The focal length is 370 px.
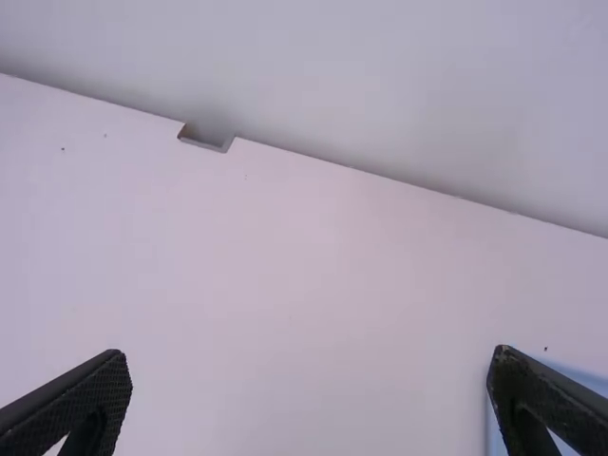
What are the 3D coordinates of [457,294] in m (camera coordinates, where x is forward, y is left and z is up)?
(0.378, -0.155, -0.064)

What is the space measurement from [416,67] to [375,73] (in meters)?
0.040

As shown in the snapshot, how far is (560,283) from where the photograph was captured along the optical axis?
0.401m

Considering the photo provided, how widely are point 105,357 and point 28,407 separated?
0.072 feet

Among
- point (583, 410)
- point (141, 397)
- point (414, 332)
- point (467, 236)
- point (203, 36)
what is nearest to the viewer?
point (583, 410)

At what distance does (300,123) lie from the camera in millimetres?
451

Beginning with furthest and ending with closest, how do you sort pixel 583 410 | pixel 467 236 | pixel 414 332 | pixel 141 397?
pixel 467 236
pixel 414 332
pixel 141 397
pixel 583 410

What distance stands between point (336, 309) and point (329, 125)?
0.717 ft

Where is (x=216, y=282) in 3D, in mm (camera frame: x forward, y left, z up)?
(356, 85, -48)

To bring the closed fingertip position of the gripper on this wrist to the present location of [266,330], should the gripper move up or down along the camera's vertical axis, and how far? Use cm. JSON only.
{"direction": "down", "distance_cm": 5.4}

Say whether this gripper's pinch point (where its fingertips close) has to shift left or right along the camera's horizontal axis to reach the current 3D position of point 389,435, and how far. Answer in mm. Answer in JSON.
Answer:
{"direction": "right", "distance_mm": 68}

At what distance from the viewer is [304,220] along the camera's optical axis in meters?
0.407

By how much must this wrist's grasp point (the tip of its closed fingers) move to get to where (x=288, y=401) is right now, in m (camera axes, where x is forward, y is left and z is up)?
(0.212, 0.015, -0.105)

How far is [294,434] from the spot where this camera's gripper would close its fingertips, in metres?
0.236

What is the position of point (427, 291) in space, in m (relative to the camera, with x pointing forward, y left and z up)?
(0.377, -0.124, -0.060)

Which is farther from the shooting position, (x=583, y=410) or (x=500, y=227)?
(x=500, y=227)

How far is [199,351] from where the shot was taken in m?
0.320

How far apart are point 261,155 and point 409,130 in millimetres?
175

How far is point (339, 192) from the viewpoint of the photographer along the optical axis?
43.4 centimetres

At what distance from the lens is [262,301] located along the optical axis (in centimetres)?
35.1

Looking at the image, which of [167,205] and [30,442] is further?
[167,205]

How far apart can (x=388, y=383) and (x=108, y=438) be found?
278mm

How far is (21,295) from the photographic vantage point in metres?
0.328

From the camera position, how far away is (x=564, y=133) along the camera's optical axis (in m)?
0.375

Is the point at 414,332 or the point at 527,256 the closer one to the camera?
the point at 414,332

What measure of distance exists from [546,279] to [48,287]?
0.499 metres

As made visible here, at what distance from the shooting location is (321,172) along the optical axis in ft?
1.470
